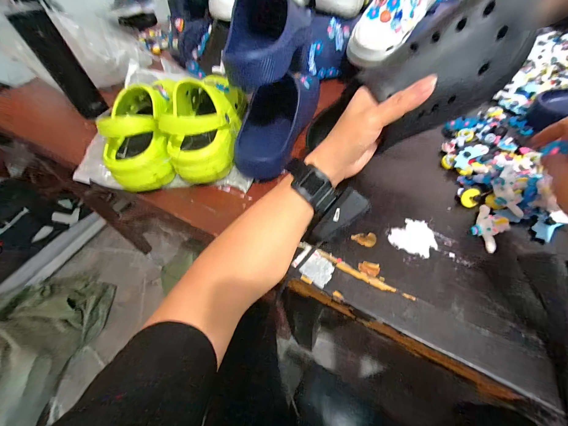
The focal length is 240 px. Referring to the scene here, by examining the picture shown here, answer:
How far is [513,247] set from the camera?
0.963 ft

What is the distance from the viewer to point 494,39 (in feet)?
0.808

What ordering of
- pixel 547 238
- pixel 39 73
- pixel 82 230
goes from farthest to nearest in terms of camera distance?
pixel 82 230
pixel 39 73
pixel 547 238

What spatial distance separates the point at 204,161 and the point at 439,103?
0.323 m

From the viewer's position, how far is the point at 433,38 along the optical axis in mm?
257

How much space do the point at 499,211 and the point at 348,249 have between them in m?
0.211

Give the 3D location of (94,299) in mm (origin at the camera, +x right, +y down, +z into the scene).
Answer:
(-882, 400, 1113)

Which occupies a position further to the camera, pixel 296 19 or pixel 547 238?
pixel 296 19

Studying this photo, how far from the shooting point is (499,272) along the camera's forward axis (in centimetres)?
28.0

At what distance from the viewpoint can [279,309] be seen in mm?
649

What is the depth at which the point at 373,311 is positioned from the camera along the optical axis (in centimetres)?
27.0

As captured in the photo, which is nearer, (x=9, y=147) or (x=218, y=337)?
(x=218, y=337)

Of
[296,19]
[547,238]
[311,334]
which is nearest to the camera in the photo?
[547,238]

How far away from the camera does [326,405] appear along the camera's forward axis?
53.4cm

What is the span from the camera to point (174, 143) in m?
0.385

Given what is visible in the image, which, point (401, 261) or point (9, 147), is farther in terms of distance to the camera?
point (9, 147)

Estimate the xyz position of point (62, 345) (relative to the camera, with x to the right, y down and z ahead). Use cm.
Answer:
(-94.8, 57.0, 102.9)

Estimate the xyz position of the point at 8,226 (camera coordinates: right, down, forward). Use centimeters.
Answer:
(-145.7, 7.4, 126.6)

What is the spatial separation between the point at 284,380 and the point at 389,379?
39.5 centimetres

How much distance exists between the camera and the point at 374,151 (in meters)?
0.304

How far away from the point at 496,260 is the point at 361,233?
156 millimetres

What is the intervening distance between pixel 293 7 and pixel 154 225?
123.4 cm

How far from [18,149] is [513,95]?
1.754 m
